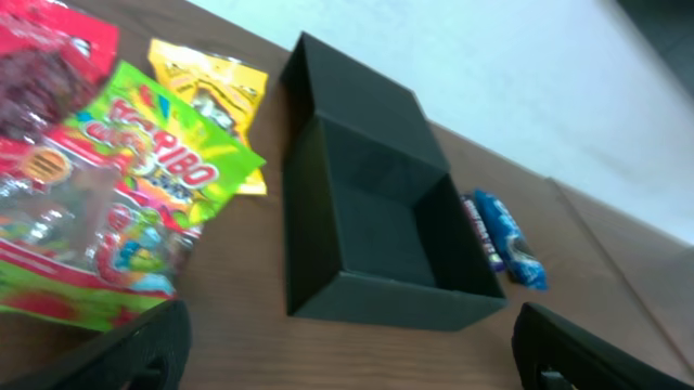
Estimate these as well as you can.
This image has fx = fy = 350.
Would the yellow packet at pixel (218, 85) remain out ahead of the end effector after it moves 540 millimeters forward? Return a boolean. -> false
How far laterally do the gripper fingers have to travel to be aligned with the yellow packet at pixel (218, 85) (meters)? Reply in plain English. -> In the left-right direction, the yellow packet at pixel (218, 85) is displaced from the claw by 0.125 meters left.
